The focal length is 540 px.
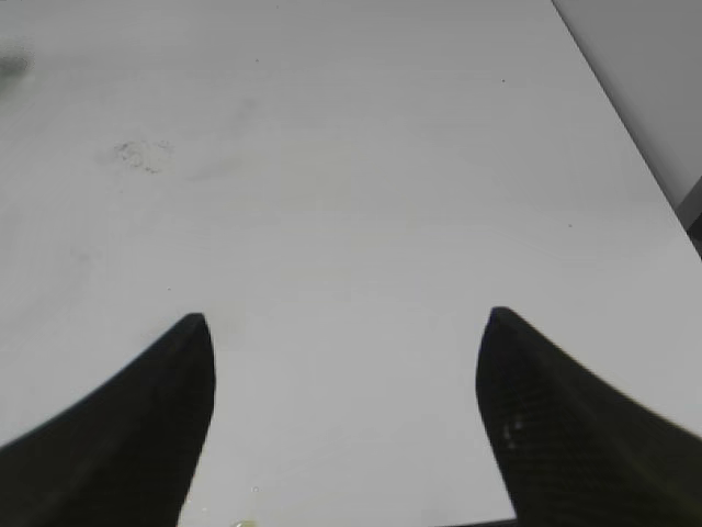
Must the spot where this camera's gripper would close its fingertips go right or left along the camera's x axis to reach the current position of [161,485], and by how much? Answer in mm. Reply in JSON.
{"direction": "left", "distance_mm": 30}

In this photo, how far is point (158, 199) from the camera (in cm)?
43.2

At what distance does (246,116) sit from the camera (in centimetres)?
48.7

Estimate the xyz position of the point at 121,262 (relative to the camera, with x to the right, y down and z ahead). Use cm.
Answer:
(-17.0, 1.4, 39.7)

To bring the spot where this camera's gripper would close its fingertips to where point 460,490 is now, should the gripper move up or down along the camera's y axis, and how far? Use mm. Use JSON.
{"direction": "down", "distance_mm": 113}

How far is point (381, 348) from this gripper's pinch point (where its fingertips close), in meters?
0.237

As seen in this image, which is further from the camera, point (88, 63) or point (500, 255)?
point (88, 63)

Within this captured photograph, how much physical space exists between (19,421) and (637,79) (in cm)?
54.2

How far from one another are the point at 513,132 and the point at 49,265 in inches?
15.14

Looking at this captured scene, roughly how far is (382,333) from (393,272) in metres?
0.049

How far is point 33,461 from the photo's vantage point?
6.6cm

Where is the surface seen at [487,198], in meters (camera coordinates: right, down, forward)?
(0.106, -0.036, 0.427)

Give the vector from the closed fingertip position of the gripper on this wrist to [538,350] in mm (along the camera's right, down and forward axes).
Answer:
(35, -6, -22)

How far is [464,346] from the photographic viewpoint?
35.3cm

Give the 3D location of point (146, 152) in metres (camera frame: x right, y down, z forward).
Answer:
(-0.177, -0.078, 0.463)

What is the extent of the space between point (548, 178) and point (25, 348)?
40.1cm

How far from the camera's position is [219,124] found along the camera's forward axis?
481mm

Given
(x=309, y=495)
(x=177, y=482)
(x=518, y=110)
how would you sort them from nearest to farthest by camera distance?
(x=177, y=482) < (x=309, y=495) < (x=518, y=110)

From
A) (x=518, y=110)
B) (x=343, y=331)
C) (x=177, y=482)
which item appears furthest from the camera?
(x=518, y=110)

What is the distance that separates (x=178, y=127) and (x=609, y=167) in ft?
1.210

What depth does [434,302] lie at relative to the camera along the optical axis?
0.373m

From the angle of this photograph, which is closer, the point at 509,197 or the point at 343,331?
the point at 343,331

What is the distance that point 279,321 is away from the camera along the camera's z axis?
36.7 cm

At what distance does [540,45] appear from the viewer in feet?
1.766

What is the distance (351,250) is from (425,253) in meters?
0.054

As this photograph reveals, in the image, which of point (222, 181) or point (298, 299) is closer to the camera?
point (298, 299)

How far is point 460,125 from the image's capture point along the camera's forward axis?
475mm
